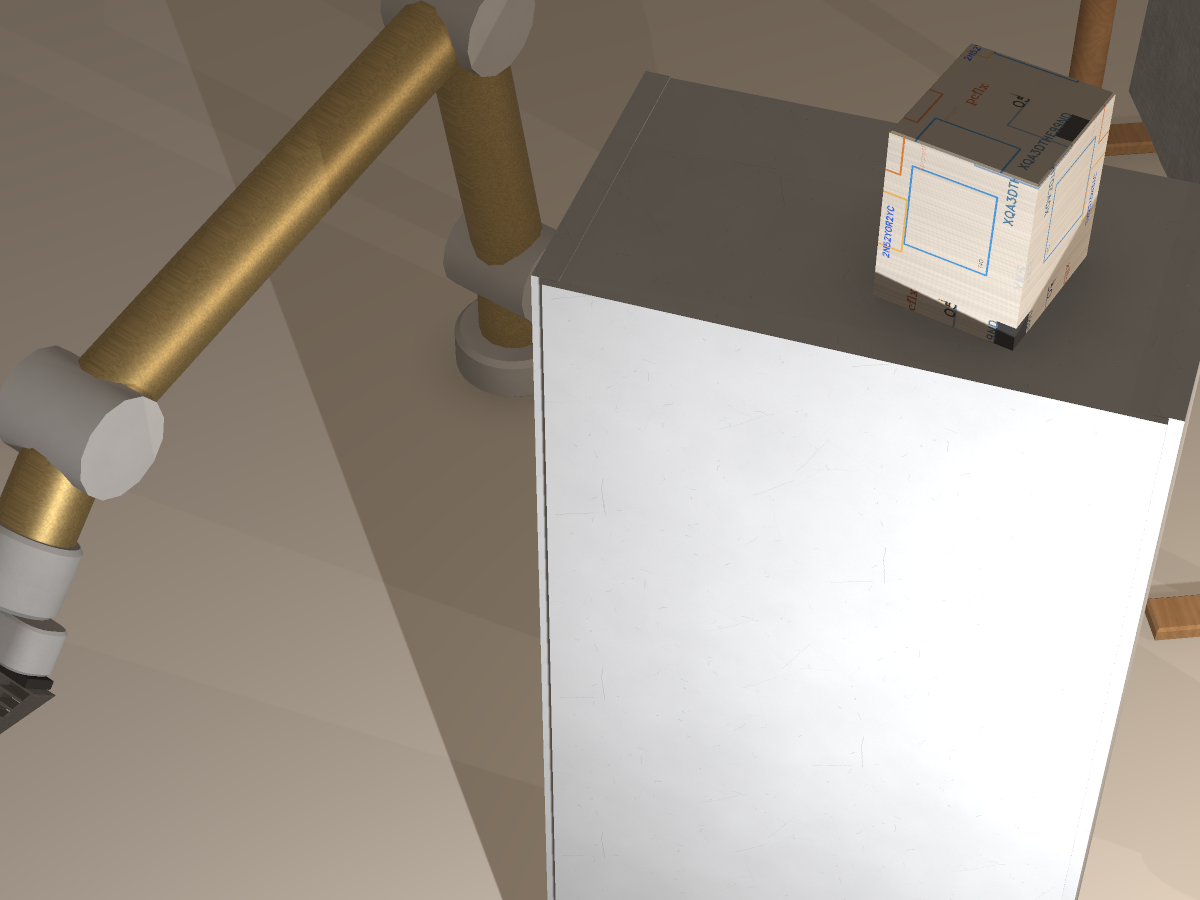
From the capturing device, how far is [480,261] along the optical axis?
5.679 ft

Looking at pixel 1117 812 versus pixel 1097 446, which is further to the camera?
pixel 1117 812

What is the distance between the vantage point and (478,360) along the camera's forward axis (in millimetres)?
1777

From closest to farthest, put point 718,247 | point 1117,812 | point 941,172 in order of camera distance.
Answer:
point 941,172, point 718,247, point 1117,812

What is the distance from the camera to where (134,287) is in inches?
74.19

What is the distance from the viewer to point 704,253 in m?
1.026

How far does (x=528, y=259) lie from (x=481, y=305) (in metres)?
0.073

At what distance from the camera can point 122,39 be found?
2.120 m

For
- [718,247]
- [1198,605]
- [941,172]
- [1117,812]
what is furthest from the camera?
[1198,605]

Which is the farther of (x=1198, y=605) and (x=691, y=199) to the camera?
(x=1198, y=605)

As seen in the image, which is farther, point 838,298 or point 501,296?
point 501,296

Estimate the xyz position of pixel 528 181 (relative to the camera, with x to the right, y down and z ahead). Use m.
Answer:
(-0.049, -0.184, 1.680)

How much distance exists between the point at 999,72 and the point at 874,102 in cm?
109.1

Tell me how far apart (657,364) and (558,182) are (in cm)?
97.5

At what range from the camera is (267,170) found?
4.880 feet

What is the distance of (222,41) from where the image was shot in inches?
83.39

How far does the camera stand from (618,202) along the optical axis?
105.1 cm

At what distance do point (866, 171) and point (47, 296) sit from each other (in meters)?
0.974

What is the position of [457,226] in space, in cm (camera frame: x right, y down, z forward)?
(-10.1, -15.9, 174.1)

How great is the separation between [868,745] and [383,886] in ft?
1.467

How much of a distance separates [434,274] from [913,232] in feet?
3.144

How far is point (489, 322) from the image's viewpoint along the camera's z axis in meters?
1.773

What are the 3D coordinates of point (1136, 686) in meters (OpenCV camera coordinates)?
(0.350, 0.154, 1.598)
